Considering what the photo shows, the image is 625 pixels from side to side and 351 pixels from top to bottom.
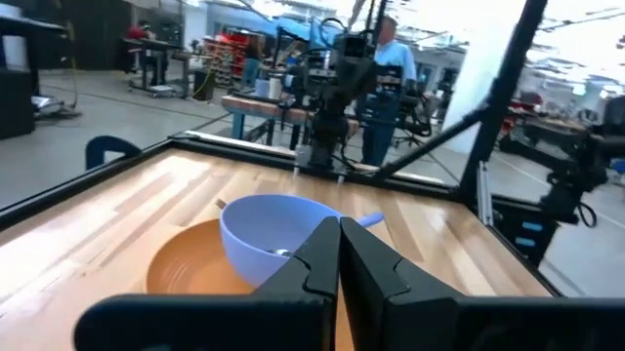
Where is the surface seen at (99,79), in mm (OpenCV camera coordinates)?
(-3672, -1690, 5323)

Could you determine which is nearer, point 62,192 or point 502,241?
point 62,192

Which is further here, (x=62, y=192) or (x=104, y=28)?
(x=104, y=28)

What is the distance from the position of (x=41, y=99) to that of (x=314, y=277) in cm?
475.2

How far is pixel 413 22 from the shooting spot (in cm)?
464.5

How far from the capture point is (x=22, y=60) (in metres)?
3.52

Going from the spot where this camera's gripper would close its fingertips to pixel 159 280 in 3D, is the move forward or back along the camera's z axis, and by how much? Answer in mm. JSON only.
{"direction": "forward", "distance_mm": 211}

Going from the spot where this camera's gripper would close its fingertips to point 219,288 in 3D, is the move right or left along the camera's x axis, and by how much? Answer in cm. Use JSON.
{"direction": "left", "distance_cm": 11.6}

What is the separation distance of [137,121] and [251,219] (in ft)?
13.29

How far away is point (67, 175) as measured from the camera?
2.38 metres

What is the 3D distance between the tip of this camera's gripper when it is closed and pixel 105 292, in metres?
0.32

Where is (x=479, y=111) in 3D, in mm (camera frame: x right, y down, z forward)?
(377, -153, 718)

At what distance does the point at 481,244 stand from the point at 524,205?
0.32 metres

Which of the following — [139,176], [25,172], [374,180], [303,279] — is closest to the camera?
[303,279]

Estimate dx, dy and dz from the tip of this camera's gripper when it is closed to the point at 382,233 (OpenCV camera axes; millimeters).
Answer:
(108, 77, 445)

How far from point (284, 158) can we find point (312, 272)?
0.77 meters

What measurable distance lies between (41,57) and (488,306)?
5130 mm

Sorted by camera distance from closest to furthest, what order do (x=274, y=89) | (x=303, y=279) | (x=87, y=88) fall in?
1. (x=303, y=279)
2. (x=274, y=89)
3. (x=87, y=88)

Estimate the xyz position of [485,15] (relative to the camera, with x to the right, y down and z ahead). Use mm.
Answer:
(2309, -2214, 4228)

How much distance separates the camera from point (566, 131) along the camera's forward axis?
0.77 metres

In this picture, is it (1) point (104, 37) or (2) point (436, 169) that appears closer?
(2) point (436, 169)

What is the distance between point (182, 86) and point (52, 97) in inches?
71.97

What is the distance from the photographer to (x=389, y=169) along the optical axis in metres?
0.79

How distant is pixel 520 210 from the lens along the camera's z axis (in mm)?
787

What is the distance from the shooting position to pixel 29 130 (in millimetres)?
3116

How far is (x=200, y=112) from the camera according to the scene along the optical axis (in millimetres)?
4864

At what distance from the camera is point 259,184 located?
26.11 inches
